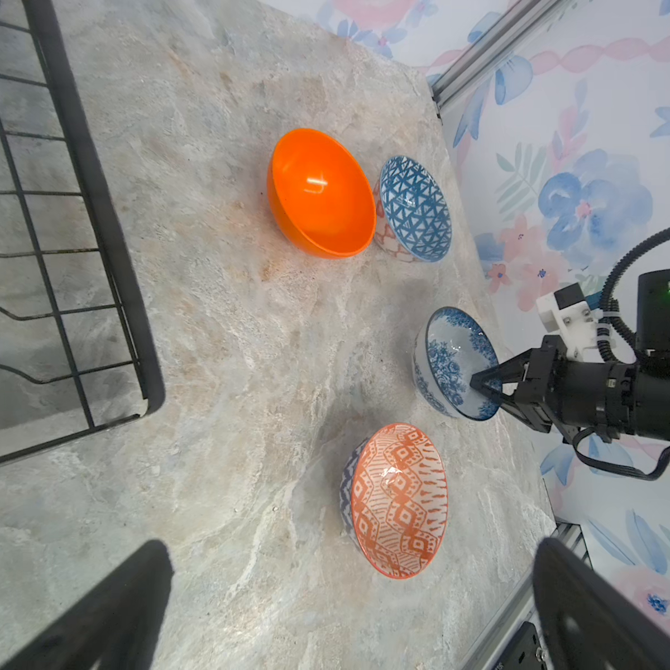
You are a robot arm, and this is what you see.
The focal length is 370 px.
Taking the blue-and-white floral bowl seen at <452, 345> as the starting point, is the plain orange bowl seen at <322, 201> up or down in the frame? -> up
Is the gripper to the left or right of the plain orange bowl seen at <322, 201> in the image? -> right
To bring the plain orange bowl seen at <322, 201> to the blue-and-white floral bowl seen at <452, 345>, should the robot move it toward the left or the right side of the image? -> right
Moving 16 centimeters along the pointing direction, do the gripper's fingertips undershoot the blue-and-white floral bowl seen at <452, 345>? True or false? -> true
